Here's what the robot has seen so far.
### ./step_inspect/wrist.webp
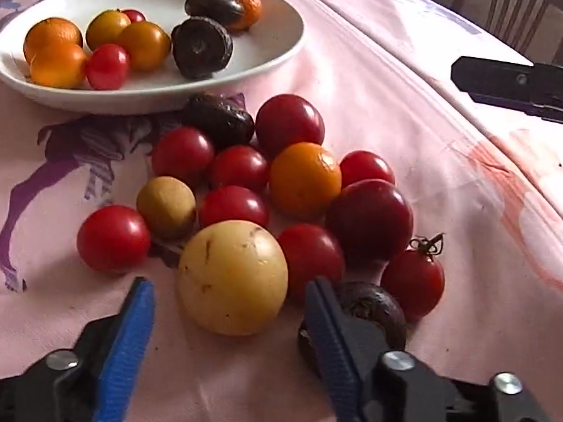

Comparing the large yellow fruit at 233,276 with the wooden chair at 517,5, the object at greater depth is the wooden chair.
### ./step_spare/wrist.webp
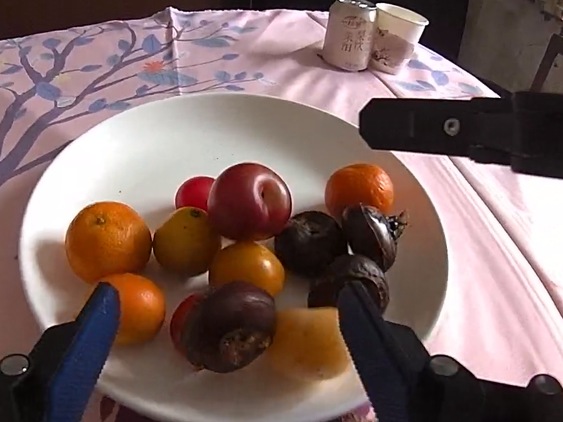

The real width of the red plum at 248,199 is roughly 0.04 meters.
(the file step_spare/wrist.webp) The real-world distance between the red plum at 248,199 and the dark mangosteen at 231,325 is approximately 0.06 meters.
